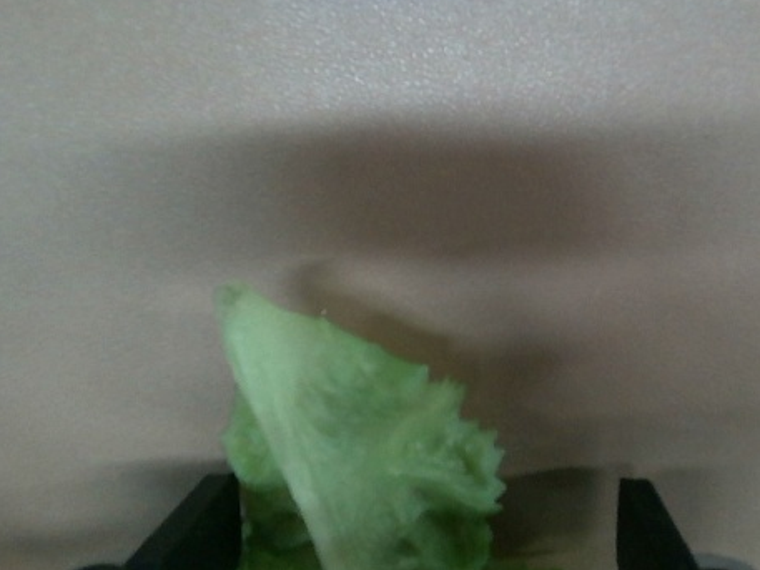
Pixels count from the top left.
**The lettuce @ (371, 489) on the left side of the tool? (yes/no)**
Yes.

